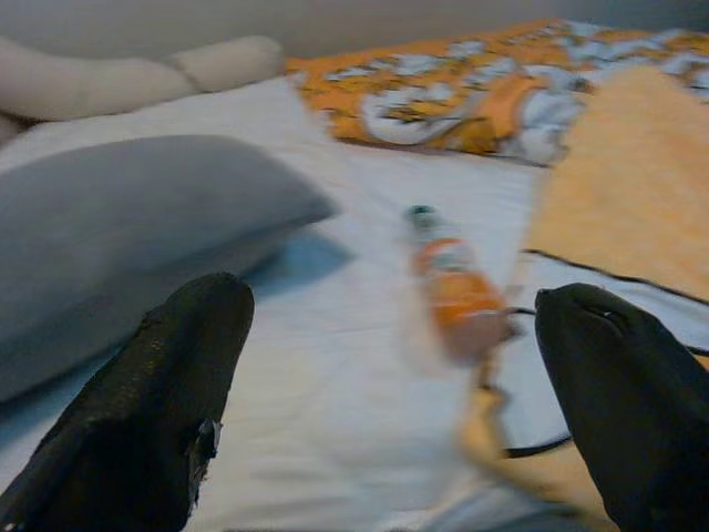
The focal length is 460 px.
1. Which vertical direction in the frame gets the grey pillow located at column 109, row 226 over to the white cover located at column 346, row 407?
down
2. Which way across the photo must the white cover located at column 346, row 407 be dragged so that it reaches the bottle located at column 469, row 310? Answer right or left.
right
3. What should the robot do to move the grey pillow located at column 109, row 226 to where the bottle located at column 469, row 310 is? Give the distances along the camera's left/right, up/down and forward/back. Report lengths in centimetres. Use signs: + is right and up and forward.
[27.9, -6.5, -1.0]
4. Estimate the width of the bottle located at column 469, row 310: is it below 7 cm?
yes
